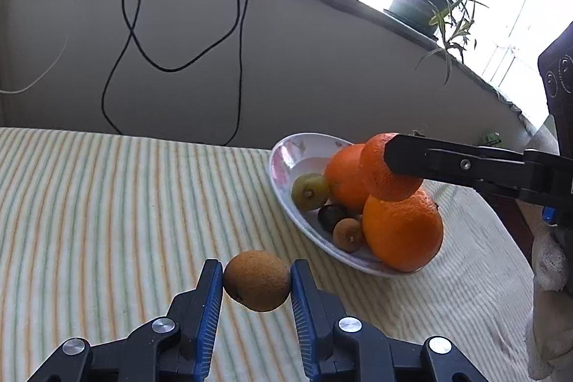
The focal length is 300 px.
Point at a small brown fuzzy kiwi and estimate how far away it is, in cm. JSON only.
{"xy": [257, 281], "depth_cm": 11.0}
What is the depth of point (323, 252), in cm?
24.4
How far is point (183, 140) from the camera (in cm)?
52.0
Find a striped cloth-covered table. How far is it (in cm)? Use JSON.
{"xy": [42, 218], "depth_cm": 17.7}
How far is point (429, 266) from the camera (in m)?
0.274
